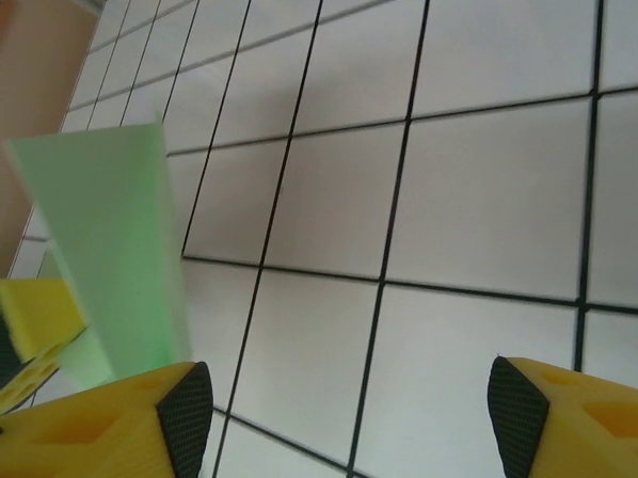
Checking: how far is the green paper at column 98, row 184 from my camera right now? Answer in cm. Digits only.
16.2

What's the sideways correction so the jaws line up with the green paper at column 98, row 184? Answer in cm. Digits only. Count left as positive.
9.6

